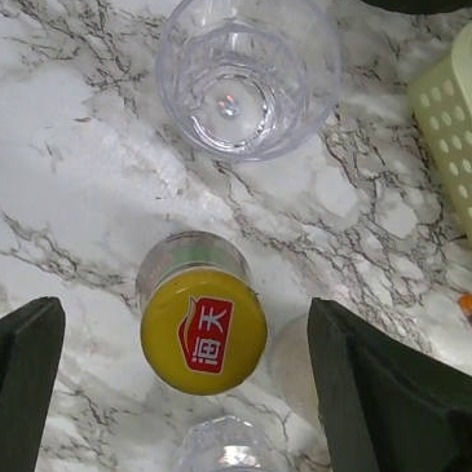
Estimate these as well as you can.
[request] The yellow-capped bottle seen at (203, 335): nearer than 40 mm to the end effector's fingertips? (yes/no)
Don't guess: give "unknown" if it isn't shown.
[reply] yes
